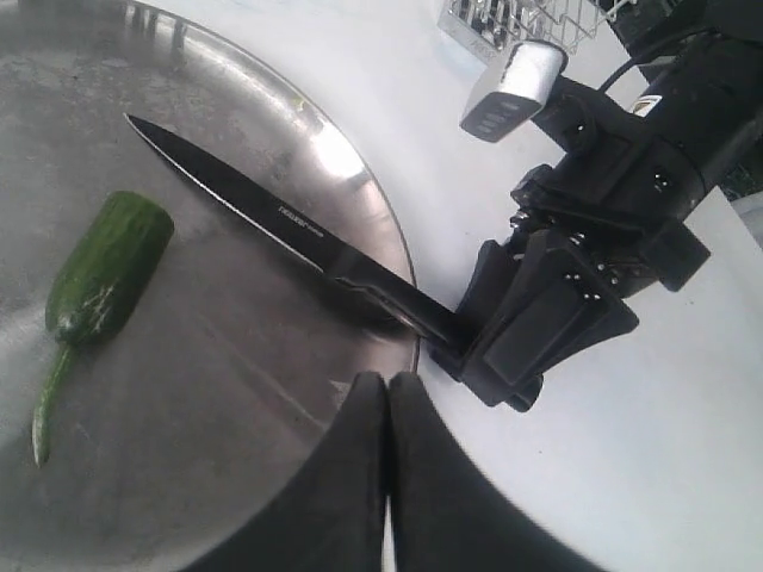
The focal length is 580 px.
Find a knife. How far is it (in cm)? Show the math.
Location: (290, 227)
Edge pixels: (130, 123), (467, 345)
Apparent size = sqrt((467 - 130)^2 + (345 - 123)^2) = 404 px
Real size ≈ 18.2 cm
Distance = focal length * real size / apparent size = 580 * 18.2 / 404 = 26.1 cm
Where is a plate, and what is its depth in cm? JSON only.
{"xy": [186, 420], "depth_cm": 22.9}
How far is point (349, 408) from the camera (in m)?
0.099
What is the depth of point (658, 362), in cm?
41.7
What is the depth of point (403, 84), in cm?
40.4
